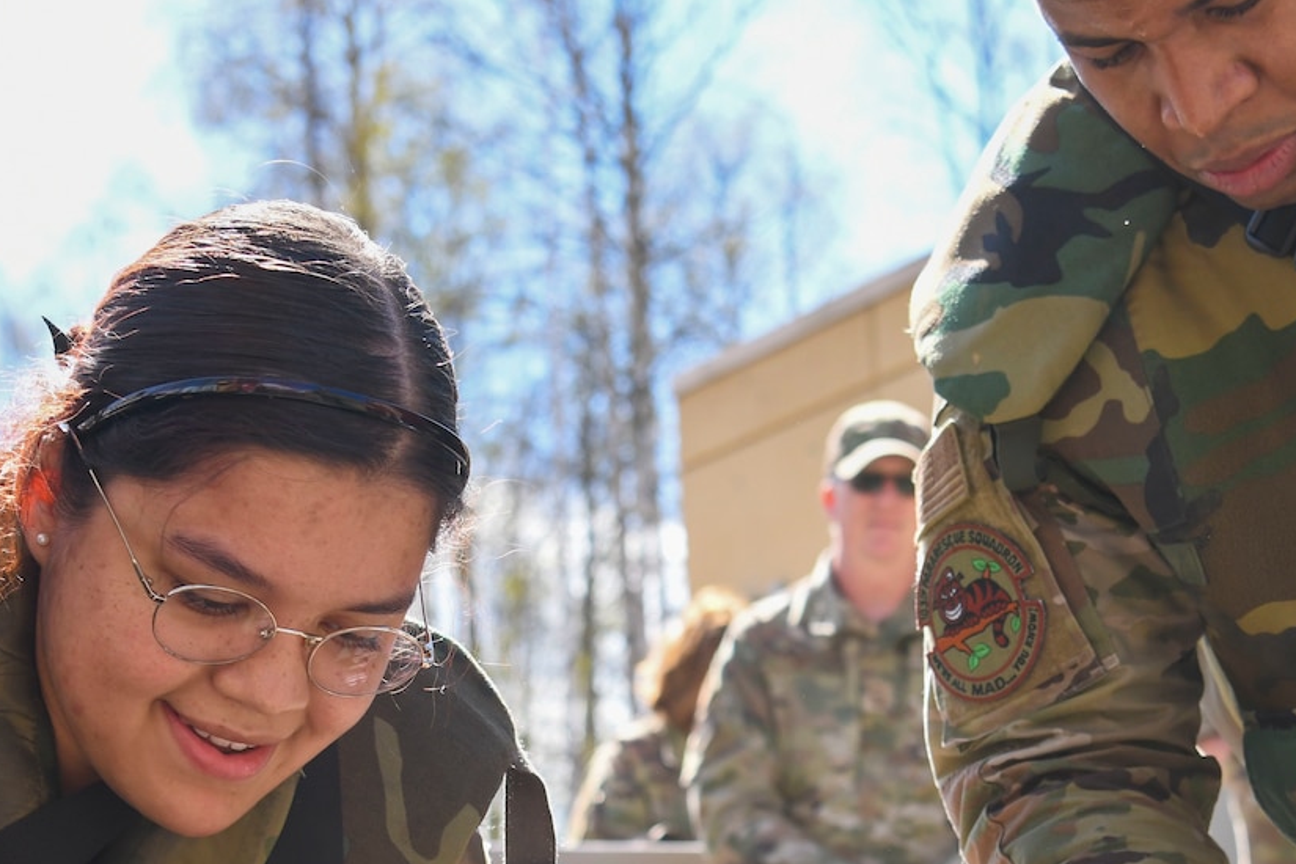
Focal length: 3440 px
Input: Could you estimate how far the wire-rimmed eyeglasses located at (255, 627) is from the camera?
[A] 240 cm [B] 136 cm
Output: B
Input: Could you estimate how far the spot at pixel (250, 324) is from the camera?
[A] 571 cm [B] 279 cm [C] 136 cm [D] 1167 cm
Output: C
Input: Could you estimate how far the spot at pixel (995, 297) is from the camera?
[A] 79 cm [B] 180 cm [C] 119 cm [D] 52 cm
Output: B
